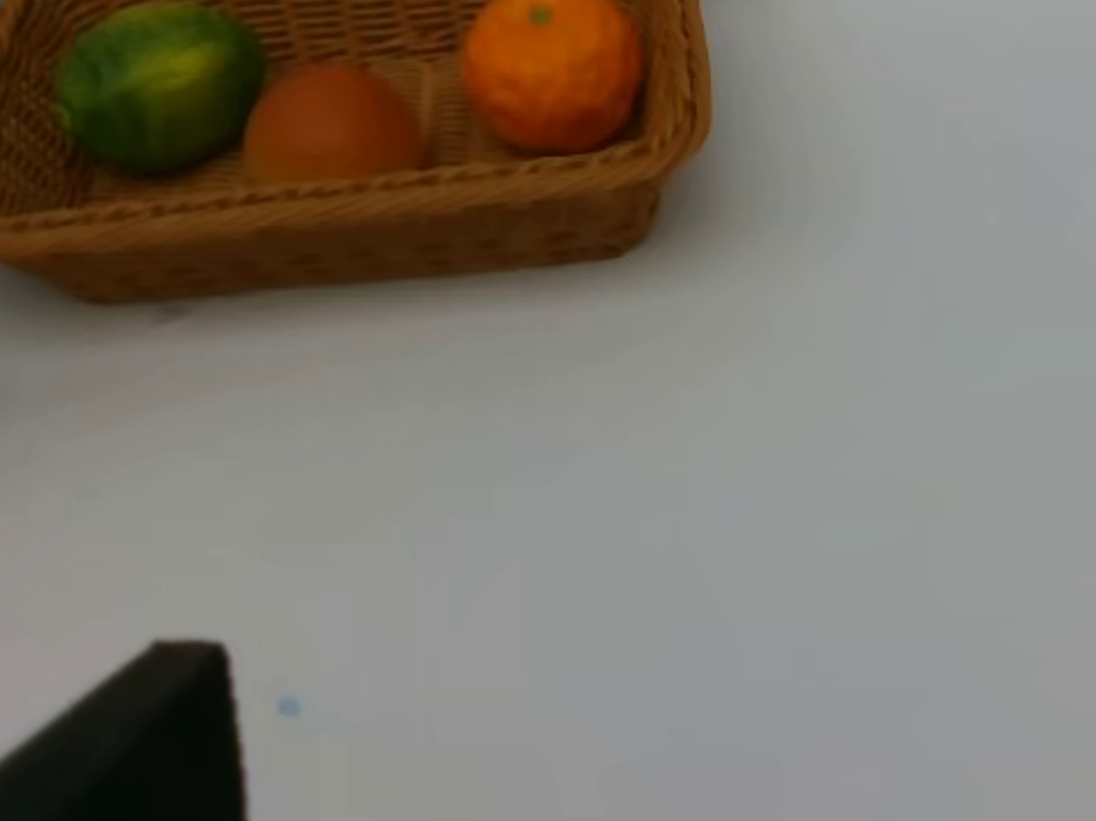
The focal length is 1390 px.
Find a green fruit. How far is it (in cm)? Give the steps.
Position in the image: (162, 81)
Edge pixels: (121, 166), (193, 6)
Size in the image = √((193 − 121)² + (166 − 6)²) = 175 px
Actual size ≈ 7.3 cm
Distance from the camera = focal length × actual size / size in the image = 1390 × 7.3 / 175 = 58.0 cm
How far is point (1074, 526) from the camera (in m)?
0.461
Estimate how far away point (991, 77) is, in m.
0.644
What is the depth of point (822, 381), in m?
0.516
